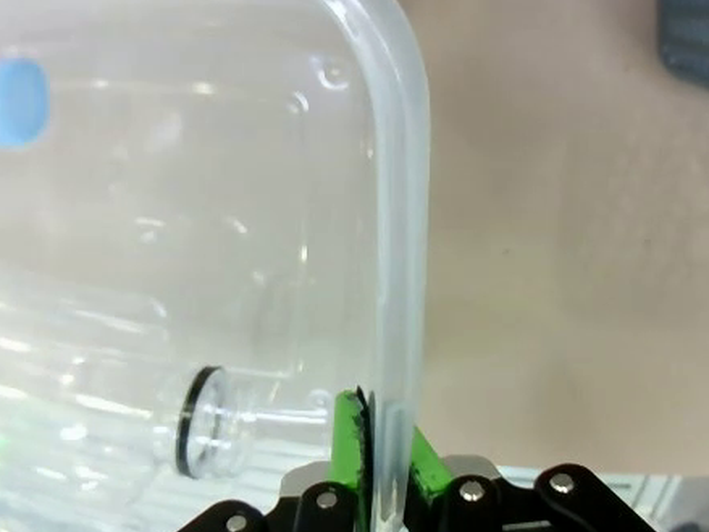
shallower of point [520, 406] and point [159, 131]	point [159, 131]
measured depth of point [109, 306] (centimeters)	28.6
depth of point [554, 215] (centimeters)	32.2
